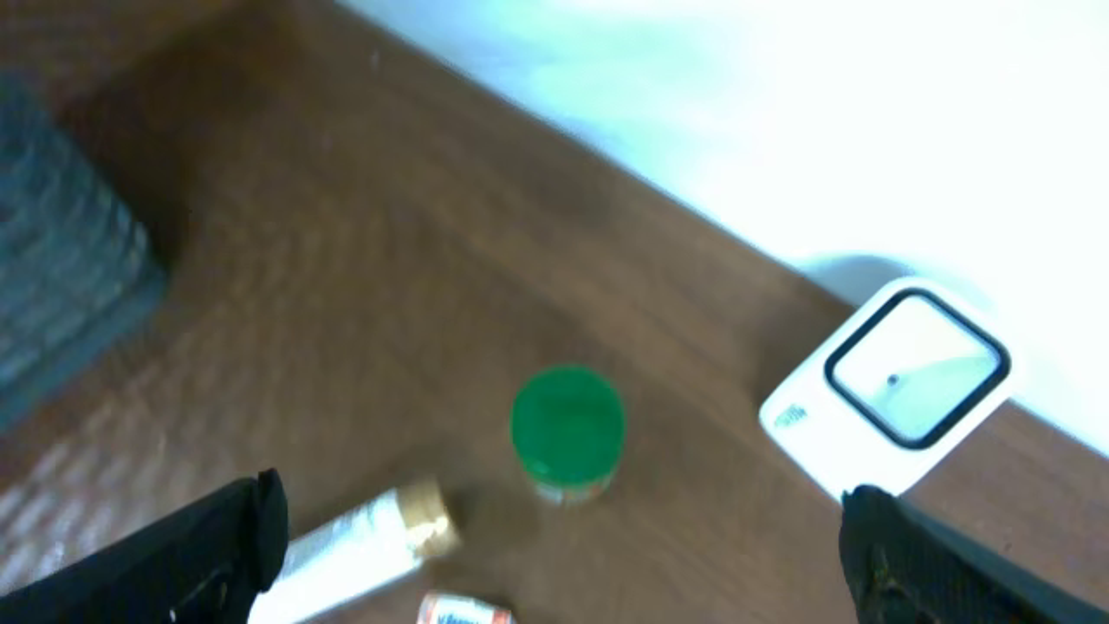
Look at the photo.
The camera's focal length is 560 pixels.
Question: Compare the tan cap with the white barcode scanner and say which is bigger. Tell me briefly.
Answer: In real life, the white barcode scanner.

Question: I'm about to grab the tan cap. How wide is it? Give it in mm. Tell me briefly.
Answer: 25 mm

